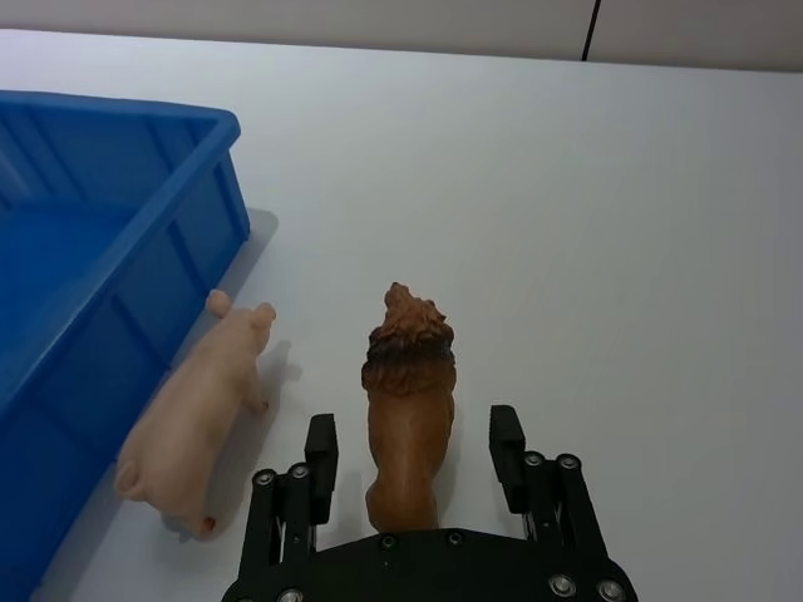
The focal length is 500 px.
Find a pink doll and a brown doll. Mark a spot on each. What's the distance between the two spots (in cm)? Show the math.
Pink doll: at (200, 419), depth ~ 17.1 cm
Brown doll: at (409, 376), depth ~ 16.2 cm
Offset across the image ~ 7.5 cm
Depth offset = 17.1 - 16.2 = 0.9 cm
Straight-line distance = sqrt(offset across the image**2 + depth offset**2) = sqrt(7.5**2 + 0.9**2) = 7.6 cm
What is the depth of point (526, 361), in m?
0.241
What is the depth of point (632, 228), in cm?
30.3
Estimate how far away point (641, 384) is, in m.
0.231
